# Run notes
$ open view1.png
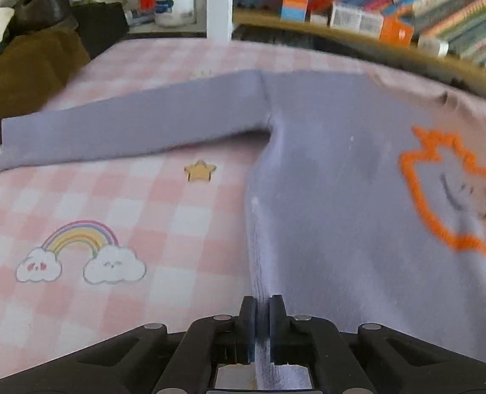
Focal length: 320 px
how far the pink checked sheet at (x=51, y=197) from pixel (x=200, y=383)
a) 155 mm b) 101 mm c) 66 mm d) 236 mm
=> d
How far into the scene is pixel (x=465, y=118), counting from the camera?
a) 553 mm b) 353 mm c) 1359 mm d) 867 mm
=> b
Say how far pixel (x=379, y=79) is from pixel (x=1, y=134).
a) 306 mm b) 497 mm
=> b
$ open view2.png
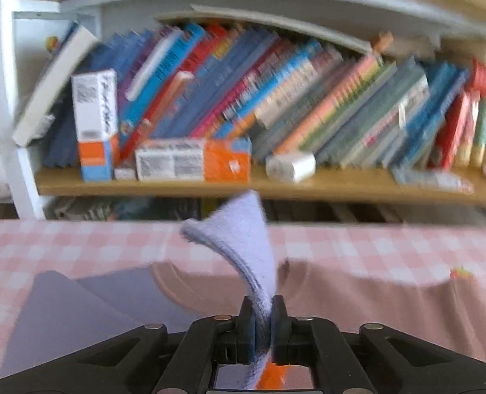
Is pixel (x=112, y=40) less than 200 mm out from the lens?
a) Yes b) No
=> b
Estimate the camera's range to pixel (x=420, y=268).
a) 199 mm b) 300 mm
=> b
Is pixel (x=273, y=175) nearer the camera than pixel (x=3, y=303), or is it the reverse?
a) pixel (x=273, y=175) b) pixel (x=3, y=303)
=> b
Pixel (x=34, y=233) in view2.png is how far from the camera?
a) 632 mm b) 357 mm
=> b
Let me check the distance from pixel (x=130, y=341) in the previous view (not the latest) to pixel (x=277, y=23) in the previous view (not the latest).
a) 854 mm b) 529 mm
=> b
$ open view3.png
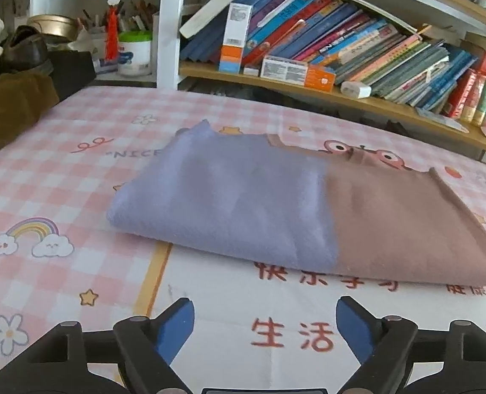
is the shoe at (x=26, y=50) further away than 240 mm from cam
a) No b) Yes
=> b
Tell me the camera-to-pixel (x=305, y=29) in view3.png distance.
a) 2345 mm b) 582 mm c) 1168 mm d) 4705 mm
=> b
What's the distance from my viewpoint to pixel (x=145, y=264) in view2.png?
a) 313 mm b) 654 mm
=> a
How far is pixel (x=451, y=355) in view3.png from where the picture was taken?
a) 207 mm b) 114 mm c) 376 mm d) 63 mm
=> d
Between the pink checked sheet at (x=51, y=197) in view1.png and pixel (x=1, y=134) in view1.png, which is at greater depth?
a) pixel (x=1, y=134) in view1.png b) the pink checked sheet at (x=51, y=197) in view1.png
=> a
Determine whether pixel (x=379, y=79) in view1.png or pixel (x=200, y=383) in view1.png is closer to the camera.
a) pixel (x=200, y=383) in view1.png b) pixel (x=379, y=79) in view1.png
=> a
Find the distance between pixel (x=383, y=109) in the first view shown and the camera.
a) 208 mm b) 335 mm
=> b
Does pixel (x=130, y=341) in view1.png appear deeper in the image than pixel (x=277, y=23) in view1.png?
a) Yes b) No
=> b
